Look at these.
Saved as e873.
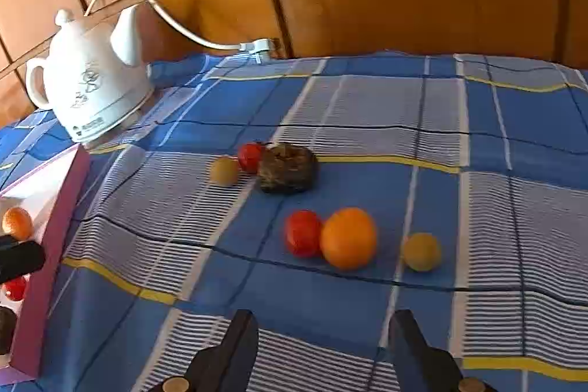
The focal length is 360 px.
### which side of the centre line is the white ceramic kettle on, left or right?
left

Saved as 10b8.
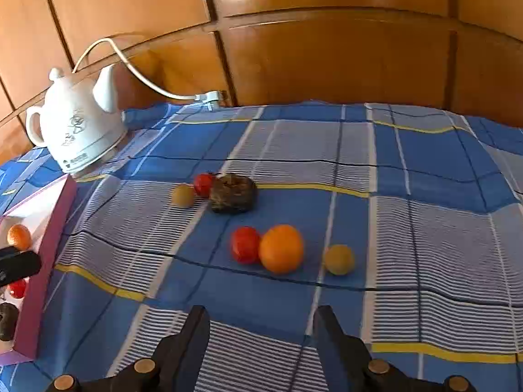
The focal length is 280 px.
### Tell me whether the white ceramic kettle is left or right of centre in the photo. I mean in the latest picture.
left

